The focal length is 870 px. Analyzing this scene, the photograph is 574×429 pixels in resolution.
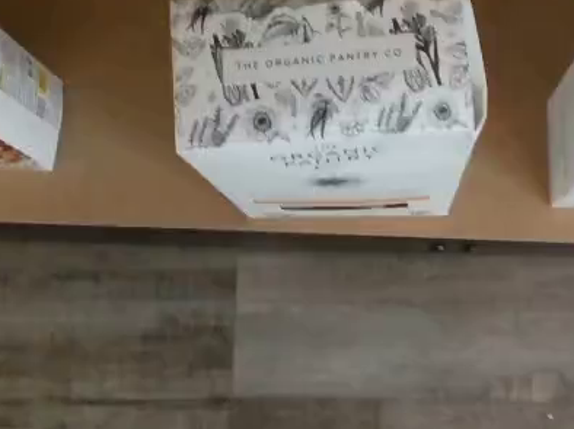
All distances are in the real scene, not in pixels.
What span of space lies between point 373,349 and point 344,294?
41 mm

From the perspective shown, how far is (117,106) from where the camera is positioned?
1.792ft

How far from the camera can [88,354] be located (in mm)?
600

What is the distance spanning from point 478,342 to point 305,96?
28.6cm

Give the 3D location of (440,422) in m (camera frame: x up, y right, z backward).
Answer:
(-0.133, 0.099, -0.563)

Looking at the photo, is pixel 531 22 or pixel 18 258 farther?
pixel 18 258

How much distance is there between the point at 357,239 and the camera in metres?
0.590

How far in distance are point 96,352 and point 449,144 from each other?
333mm

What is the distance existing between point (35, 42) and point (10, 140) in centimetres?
10.2

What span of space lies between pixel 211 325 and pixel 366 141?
0.906ft

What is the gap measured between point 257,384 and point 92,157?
180 mm

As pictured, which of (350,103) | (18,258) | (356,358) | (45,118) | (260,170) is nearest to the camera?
(350,103)

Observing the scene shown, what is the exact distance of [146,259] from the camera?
1.989ft

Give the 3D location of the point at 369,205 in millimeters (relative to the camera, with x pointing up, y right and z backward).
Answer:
(5, 44, -472)

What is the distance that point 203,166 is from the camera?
37.9 centimetres

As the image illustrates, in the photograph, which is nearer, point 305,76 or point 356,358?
point 305,76

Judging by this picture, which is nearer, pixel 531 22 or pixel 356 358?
pixel 531 22

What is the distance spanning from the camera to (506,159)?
1.689 feet

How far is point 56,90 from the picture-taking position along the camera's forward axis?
1.769 ft

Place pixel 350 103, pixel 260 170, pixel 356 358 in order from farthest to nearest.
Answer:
pixel 356 358 → pixel 260 170 → pixel 350 103

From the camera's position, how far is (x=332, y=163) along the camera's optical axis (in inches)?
14.76

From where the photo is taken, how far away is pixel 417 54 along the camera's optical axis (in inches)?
13.22

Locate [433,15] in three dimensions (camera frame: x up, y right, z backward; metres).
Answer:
(0.077, 0.057, -0.336)
